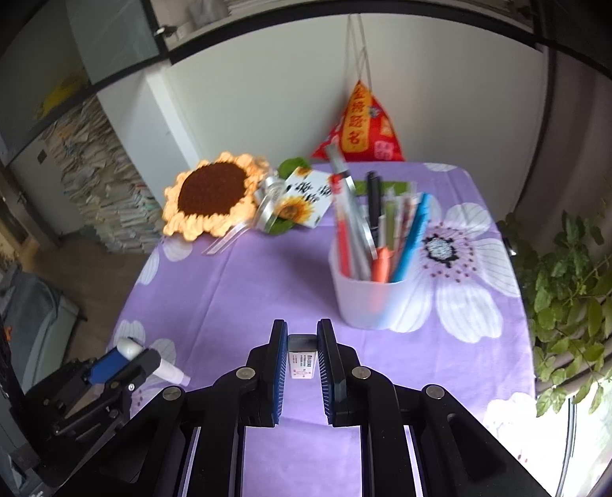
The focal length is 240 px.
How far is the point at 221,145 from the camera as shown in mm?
661

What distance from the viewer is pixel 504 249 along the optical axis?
25.9cm

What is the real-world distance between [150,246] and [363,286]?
137.4 cm

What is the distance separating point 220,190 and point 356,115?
1.050 feet

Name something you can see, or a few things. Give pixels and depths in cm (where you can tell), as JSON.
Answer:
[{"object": "translucent white pen cup", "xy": [367, 301], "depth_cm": 19.0}, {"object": "white labelled eraser", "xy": [303, 359], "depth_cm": 12.2}, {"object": "leafy plant", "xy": [572, 286]}]

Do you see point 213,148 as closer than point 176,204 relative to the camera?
No

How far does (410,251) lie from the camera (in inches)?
7.04

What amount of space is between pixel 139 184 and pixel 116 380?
1.021m

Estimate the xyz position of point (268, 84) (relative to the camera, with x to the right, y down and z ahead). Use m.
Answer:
(-0.091, -0.413, 0.506)

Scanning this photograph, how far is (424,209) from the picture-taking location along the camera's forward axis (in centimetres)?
16.0

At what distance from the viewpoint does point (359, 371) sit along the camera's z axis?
0.077 m

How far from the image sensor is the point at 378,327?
0.230 m

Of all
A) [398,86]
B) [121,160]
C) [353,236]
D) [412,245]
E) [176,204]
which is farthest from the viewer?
[121,160]

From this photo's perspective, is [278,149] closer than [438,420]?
No

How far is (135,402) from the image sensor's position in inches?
8.32

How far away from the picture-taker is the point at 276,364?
0.084m

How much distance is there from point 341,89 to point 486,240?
1.522 feet

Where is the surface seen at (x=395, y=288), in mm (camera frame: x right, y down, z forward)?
(67, 29, 171)
